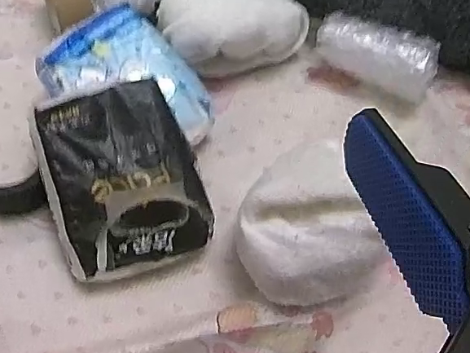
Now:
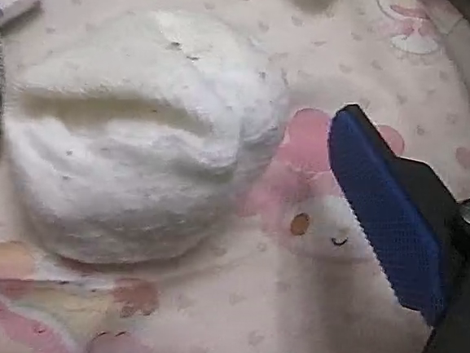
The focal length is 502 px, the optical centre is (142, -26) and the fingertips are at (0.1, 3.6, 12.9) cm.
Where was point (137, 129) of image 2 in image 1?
[340, 216]
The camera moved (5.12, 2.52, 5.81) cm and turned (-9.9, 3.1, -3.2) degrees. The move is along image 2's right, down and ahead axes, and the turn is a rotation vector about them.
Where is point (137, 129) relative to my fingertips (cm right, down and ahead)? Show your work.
Match in image 1: (340, 216)
Lens distortion: too large to triangulate
Depth by eye ≈ 9.1 cm
Right of the camera = (x - centre x) * depth / focal length = (137 - 142) * 9.1 / 502 = -0.1 cm
Down from the camera = (y - centre y) * depth / focal length = (129 - (-26)) * 9.1 / 502 = 2.8 cm
From the fingertips = (right, down, depth) - fingertips = (-0.1, 2.8, 9.1) - (0.1, 3.6, 12.9) = (-0.2, -0.8, -3.8) cm
Is that point where the fingertips would close? maybe
